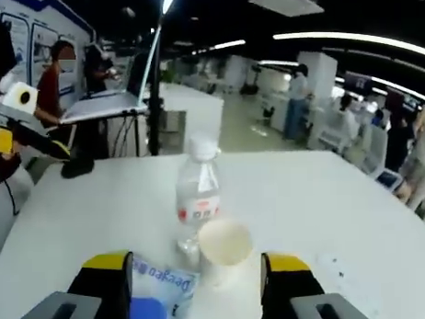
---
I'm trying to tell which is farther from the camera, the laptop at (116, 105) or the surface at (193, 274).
The laptop at (116, 105).
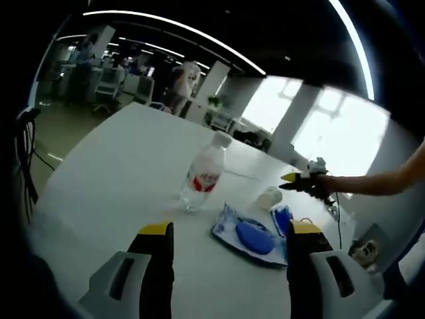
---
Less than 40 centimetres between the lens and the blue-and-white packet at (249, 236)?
Yep.
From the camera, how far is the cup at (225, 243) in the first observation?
21.5 centimetres.
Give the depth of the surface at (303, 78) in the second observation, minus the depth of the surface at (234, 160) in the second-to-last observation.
215.2 centimetres.
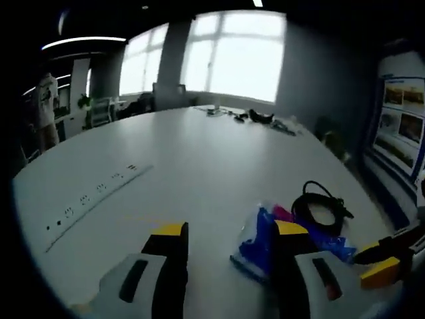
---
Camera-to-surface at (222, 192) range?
22.7 centimetres.
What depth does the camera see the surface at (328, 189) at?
24.8 centimetres.
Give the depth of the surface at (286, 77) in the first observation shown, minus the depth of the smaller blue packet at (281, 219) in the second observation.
405.3 centimetres.
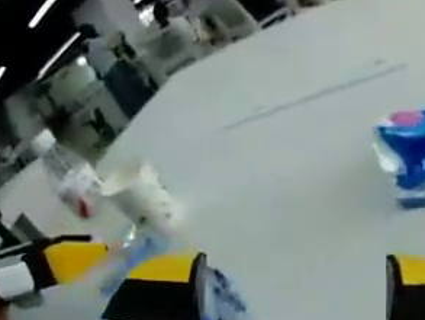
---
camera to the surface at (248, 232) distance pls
28.4 centimetres.
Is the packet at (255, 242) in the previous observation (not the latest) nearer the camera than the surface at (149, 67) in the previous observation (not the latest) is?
Yep.
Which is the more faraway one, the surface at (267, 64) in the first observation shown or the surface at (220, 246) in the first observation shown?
The surface at (267, 64) in the first observation shown.
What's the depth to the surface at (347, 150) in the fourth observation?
28.4 centimetres.
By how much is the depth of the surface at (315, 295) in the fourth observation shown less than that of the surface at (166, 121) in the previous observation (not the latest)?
49.1 centimetres.
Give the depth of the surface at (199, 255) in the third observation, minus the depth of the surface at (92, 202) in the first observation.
-21.9 centimetres.
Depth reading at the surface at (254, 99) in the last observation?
52.1 centimetres.
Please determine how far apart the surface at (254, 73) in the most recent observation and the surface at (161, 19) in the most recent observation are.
270.4 centimetres.
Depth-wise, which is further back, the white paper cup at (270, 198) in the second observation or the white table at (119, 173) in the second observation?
The white paper cup.
